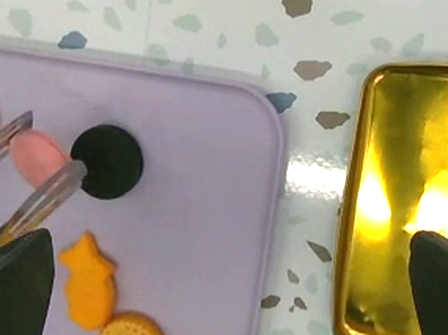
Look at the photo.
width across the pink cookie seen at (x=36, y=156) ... 3 centimetres.
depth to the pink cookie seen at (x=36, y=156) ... 36 centimetres.
